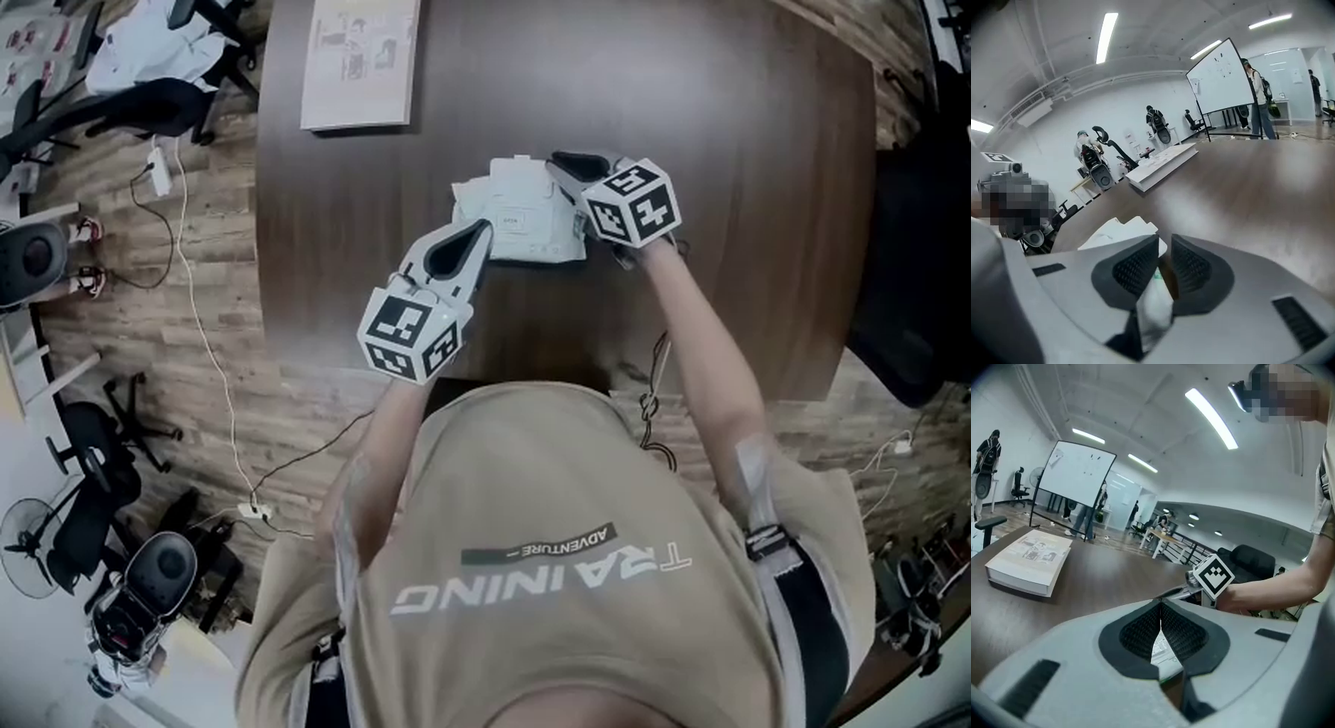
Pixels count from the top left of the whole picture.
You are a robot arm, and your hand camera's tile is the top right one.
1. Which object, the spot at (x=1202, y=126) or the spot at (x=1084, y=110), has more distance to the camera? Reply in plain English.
Given the spot at (x=1202, y=126) and the spot at (x=1084, y=110), the farther one from the lens is the spot at (x=1202, y=126).
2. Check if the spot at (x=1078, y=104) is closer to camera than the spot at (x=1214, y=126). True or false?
True
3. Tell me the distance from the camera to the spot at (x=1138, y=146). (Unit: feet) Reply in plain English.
The spot at (x=1138, y=146) sits 11.1 ft from the camera.
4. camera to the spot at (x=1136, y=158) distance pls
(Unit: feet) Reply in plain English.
Looking through the camera, the spot at (x=1136, y=158) is about 11.3 ft away.
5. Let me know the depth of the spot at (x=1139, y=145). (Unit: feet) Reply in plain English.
In this image, the depth of the spot at (x=1139, y=145) is roughly 11.3 ft.
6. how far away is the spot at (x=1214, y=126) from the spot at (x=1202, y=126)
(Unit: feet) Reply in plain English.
The distance of the spot at (x=1202, y=126) from the spot at (x=1214, y=126) is about 2.2 ft.
